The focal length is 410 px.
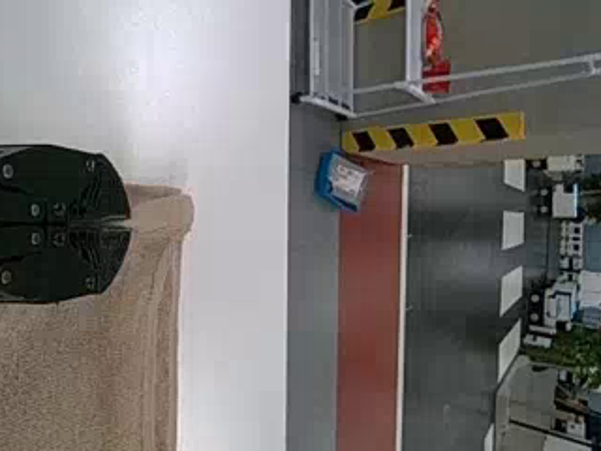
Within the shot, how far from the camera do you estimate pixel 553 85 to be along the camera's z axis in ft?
5.178

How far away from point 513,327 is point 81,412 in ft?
25.171

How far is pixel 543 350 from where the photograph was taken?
24.605 feet

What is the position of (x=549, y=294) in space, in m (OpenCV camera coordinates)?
(4.825, 1.337, 8.298)

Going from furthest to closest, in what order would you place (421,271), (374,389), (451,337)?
(451,337), (421,271), (374,389)

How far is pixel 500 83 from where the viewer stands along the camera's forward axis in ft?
5.430

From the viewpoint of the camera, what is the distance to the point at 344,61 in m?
1.943

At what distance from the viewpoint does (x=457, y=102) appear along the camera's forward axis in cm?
176.4

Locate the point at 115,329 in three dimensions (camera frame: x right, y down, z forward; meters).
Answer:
(-0.114, 0.065, 0.243)

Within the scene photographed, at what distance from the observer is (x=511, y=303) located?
6665 millimetres

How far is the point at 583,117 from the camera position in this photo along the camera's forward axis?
5.044ft

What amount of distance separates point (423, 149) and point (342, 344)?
1088 mm

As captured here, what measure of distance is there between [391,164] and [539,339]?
272.63 inches

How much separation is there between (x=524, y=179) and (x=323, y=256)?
662.4 centimetres

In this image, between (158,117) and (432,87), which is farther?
(432,87)

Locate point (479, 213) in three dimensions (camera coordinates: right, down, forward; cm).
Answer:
(200.3, -13.8, 473.7)

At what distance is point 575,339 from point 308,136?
8230mm

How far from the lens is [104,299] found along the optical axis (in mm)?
236

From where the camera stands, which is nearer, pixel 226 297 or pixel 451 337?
pixel 226 297

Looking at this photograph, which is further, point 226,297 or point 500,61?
point 500,61

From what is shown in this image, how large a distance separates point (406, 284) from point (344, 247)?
962 mm

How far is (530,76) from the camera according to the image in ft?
5.262

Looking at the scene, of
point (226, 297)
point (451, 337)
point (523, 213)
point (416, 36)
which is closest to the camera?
point (226, 297)
